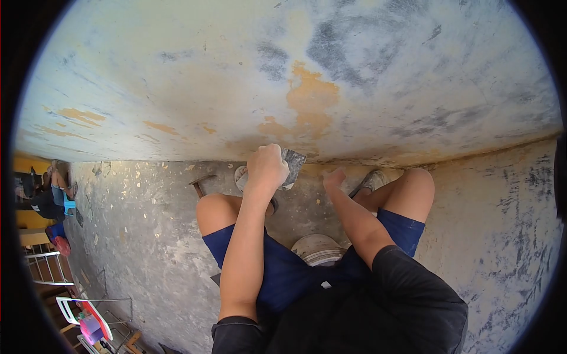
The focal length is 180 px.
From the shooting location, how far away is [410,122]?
276 mm

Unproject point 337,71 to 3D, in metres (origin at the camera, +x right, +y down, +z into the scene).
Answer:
(0.052, -0.119, 0.174)

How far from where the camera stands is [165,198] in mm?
874

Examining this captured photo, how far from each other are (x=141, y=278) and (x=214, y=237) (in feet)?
4.055

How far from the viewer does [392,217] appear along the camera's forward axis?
1.309 ft

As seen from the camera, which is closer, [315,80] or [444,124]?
[315,80]

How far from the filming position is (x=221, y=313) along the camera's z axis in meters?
0.257

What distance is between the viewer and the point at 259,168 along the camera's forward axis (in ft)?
1.088

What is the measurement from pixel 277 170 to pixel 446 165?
27.17 inches

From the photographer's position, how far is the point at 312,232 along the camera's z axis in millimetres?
876

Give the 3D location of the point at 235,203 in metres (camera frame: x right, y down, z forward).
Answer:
(-0.124, 0.058, 0.397)

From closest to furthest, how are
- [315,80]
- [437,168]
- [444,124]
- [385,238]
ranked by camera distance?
[315,80] < [444,124] < [385,238] < [437,168]

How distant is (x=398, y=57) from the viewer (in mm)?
129

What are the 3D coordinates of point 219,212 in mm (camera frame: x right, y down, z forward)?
(-146, 72, 348)

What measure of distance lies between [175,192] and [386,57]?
3.524 ft

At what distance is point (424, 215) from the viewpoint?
35.2 centimetres

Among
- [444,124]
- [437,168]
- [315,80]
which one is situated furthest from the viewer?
[437,168]

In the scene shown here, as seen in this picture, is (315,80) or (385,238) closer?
(315,80)

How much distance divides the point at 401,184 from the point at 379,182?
453mm

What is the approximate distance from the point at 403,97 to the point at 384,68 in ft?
0.244

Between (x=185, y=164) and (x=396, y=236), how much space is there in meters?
1.013

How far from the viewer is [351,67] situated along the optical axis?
0.534 ft
